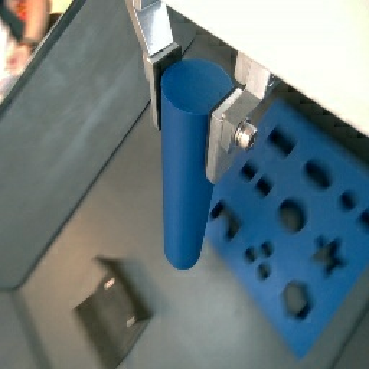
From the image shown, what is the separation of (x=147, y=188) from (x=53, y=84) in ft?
0.865

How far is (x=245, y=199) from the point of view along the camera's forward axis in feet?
1.274

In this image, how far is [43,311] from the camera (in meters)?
0.503

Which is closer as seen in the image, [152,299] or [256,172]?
[256,172]

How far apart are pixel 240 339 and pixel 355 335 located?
0.172 m

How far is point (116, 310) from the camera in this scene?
451 millimetres

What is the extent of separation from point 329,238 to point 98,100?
49.5cm

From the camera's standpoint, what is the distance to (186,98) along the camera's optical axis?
0.120 meters

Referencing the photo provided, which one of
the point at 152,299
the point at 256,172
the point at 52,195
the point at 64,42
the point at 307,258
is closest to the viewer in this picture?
the point at 307,258

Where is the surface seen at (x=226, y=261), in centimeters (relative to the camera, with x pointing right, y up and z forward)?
(7.8, -9.6, 37.3)

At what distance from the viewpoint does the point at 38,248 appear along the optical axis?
529 mm

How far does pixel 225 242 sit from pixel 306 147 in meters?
0.183

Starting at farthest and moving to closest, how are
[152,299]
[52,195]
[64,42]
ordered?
[52,195] → [64,42] → [152,299]

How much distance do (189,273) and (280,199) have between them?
195 mm

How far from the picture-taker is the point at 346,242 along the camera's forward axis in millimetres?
333

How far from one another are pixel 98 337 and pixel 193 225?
14.00 inches

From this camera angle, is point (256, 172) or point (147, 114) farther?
point (147, 114)

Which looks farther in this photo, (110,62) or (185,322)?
(110,62)

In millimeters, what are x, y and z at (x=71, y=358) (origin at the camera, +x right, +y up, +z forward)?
(-226, -270, 461)

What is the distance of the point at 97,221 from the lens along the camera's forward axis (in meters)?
0.517

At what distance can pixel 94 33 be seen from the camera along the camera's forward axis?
49.1cm

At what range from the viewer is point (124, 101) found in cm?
53.1

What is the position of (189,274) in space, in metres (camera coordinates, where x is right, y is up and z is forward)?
(0.018, -0.131, 0.435)
